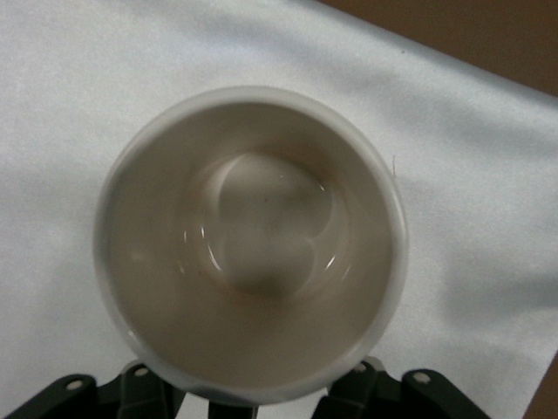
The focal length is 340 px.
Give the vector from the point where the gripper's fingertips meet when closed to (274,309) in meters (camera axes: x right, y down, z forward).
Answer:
(0.007, -0.011, 0.004)

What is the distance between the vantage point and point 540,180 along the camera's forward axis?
0.166m

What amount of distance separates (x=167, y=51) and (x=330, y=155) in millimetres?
105

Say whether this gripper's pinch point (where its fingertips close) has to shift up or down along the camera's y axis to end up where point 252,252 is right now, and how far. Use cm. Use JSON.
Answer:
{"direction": "up", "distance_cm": 3.9}

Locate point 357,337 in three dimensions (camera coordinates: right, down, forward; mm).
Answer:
(28, 46, 122)

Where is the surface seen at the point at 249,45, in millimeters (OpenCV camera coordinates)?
(-17, -87, 177)

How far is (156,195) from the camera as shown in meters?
0.130

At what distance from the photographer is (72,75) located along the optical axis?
0.185 m

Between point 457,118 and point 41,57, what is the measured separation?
0.227 m

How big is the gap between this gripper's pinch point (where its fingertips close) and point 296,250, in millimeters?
44

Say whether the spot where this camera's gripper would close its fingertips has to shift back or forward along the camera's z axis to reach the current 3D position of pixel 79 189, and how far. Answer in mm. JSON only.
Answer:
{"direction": "forward", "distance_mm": 21}

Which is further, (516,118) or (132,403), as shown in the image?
(516,118)

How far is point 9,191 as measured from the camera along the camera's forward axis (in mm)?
187

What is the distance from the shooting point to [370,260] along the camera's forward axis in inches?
6.42

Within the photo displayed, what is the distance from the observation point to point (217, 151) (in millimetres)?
154

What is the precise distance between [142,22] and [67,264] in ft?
0.457

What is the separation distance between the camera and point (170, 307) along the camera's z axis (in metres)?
0.127

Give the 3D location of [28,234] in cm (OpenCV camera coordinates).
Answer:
(-14.1, 1.3, 18.6)

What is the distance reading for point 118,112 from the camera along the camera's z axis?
0.184 meters

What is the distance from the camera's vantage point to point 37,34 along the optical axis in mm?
187

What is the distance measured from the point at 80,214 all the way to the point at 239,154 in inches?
3.82

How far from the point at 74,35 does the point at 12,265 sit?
0.435ft

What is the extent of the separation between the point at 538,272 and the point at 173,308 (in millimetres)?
173

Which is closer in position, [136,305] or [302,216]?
[136,305]

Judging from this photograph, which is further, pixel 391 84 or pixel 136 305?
pixel 391 84
